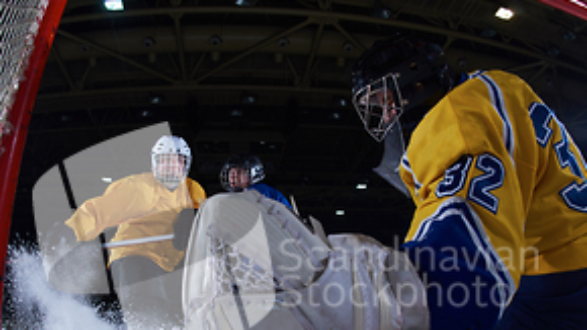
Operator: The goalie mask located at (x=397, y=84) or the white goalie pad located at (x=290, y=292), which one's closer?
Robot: The white goalie pad.
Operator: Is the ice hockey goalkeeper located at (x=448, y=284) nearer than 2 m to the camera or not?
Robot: Yes.
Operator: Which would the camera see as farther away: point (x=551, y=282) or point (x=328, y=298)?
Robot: Point (x=551, y=282).
